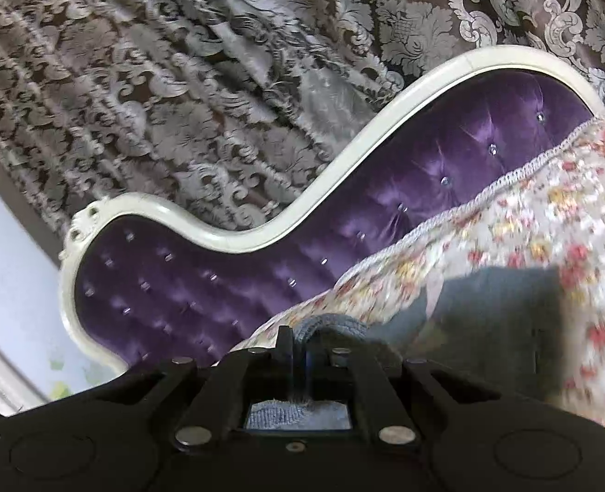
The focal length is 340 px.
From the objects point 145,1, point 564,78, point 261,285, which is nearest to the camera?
point 564,78

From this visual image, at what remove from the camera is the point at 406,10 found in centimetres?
41.5

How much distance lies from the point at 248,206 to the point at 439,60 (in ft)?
1.518

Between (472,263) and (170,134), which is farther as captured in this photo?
(170,134)

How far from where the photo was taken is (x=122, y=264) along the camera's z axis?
778 millimetres

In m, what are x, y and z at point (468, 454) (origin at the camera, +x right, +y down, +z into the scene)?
(0.029, 0.036, 0.047)

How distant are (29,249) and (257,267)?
2.453 ft

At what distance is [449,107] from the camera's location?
46.2 cm

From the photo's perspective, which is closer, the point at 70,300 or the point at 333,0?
the point at 333,0

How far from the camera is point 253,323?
77.1 cm

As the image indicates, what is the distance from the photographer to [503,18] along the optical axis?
38.7cm

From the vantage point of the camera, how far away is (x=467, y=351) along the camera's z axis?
0.280m

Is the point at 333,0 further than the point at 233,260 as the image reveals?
No

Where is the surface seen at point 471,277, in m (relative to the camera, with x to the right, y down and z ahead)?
(0.189, 0.034, 0.354)

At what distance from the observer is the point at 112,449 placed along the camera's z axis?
4.7 cm

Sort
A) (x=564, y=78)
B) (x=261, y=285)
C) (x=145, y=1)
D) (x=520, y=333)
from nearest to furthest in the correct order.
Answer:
(x=520, y=333) < (x=564, y=78) < (x=145, y=1) < (x=261, y=285)

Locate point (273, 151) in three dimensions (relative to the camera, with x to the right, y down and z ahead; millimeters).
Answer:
(-54, -177, 630)

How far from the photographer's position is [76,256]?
0.794 metres

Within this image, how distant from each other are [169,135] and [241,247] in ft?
0.943

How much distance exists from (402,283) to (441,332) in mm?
143

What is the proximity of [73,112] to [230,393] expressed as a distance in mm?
875

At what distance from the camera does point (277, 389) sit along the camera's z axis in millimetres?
97

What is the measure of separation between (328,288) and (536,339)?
1.537ft
